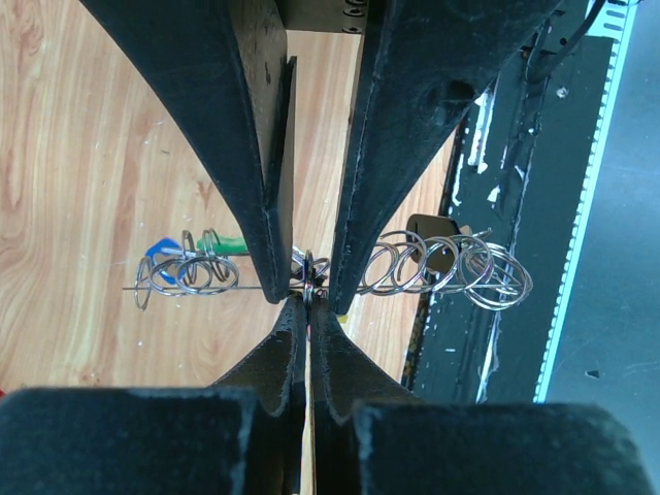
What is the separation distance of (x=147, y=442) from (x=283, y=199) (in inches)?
3.19

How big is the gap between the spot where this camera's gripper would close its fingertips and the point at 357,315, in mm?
259

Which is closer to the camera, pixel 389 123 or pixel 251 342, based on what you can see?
pixel 389 123

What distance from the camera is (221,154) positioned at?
0.083m

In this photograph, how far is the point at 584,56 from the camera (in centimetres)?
39.6

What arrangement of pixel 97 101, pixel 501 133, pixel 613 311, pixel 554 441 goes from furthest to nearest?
pixel 613 311 > pixel 501 133 > pixel 97 101 > pixel 554 441

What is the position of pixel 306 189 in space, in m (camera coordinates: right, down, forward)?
(-0.020, -0.050, 0.386)

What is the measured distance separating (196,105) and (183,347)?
352mm

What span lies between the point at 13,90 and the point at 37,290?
0.546ft

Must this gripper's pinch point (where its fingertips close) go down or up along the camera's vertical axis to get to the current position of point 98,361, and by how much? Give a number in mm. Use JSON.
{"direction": "down", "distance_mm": 81}

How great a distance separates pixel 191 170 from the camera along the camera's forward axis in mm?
374

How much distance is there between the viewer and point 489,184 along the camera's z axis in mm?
403

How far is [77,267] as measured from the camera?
37.2 cm

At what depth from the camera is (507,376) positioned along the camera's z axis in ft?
1.380

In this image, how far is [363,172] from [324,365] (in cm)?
3.9

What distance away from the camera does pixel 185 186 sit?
37.5 centimetres

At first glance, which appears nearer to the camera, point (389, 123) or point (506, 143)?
point (389, 123)

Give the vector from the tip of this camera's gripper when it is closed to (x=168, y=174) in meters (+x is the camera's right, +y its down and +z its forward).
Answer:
(-0.130, -0.080, 0.223)

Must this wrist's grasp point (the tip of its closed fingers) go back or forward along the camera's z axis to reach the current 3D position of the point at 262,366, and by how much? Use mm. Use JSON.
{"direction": "back", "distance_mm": 62}

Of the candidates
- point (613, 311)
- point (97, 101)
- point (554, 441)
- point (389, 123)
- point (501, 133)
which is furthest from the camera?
point (613, 311)

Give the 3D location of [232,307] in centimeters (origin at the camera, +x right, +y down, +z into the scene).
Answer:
(-8.6, 5.3, 39.0)

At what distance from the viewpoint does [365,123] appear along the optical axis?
7.6 centimetres

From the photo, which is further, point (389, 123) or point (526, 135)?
point (526, 135)

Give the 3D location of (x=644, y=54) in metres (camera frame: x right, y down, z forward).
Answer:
(0.278, -0.172, 0.404)

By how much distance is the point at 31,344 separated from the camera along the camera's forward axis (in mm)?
374

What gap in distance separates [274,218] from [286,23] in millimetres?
55

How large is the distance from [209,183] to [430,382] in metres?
0.268
